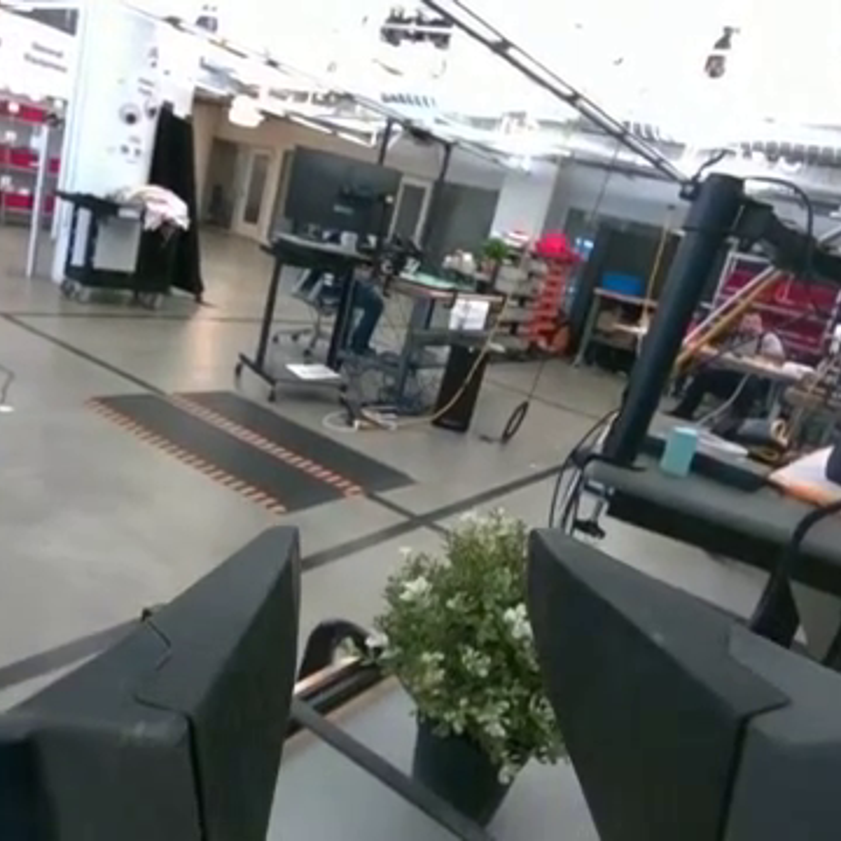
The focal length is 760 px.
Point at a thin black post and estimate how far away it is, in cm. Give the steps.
Pixel: (711, 218)
Endpoints: (625, 463), (727, 175)
Size in pixels = √((727 - 625)² + (463 - 175)²) = 306 px
Real size ≈ 37.4 cm
Distance from the camera = focal length × real size / size in pixels = 760 × 37.4 / 306 = 92.9 cm
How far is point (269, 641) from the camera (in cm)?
8.1
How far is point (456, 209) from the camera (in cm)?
532.6
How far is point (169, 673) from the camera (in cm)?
6.5
